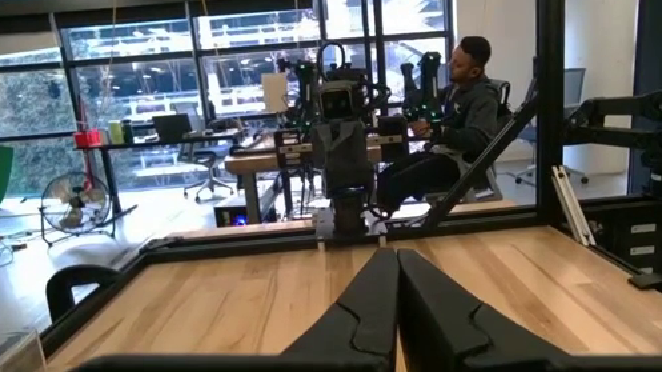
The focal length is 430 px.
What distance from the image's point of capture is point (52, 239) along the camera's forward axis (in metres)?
3.835

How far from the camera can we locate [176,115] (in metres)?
3.922

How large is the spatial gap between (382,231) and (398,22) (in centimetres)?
400.8

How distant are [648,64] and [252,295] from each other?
2.947 m

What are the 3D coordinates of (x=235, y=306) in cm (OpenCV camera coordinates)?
(-12.8, 16.1, 58.4)

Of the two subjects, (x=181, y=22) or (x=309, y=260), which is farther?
(x=181, y=22)

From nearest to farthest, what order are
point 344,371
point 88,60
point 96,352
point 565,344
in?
point 344,371
point 565,344
point 96,352
point 88,60

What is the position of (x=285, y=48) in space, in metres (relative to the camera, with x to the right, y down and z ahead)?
(-0.421, -1.295, 4.136)

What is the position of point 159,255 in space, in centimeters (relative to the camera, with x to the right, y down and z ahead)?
(-30.1, 12.3, 77.7)

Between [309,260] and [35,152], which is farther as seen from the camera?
[35,152]

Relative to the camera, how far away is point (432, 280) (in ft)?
0.275

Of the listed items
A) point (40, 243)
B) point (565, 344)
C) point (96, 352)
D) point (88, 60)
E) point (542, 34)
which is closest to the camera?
point (565, 344)

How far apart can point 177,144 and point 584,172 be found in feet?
11.869

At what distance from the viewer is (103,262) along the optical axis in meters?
3.237

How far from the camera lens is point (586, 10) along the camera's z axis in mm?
3577

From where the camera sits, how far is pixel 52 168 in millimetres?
4110

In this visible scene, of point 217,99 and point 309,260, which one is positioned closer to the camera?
point 309,260

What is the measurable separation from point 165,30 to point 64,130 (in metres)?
1.331

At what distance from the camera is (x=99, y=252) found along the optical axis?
3440 millimetres

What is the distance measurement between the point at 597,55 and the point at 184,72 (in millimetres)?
3691

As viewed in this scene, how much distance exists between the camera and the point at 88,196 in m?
3.962

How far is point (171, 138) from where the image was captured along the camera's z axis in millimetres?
3916

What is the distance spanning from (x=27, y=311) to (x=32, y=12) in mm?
2983
